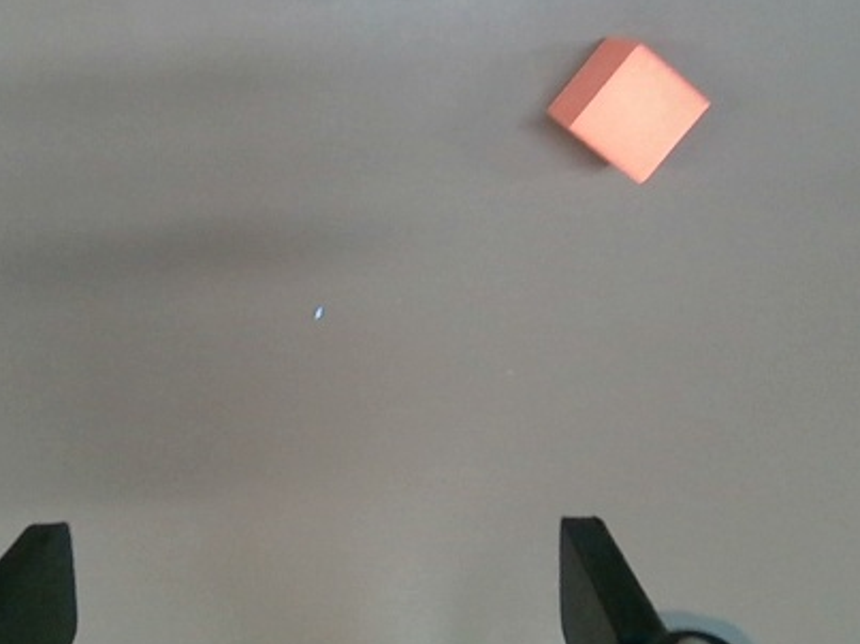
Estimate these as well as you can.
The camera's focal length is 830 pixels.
**Question:** Determine how far the end effector tips are from the orange cube.
A: 20.7cm
B: 11.0cm
C: 38.8cm
**Answer:** C

